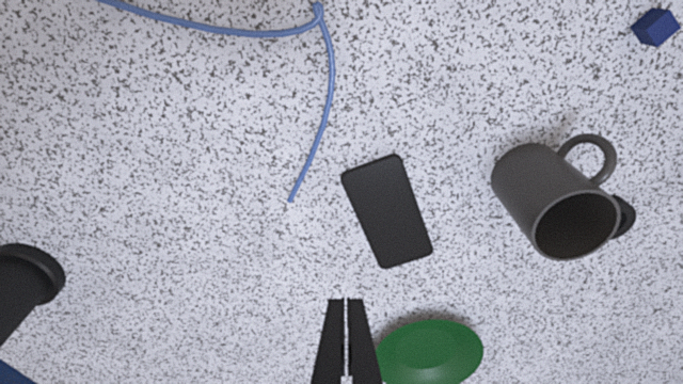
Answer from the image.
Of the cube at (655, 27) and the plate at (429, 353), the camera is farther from the plate.
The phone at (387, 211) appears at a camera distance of 463 mm.
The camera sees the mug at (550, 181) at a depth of 364 mm.
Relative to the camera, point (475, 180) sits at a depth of 455 mm.
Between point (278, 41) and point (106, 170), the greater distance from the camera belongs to point (106, 170).
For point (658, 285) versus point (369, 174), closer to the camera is point (369, 174).
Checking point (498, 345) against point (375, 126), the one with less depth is point (375, 126).
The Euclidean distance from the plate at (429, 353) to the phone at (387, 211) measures 269 mm.
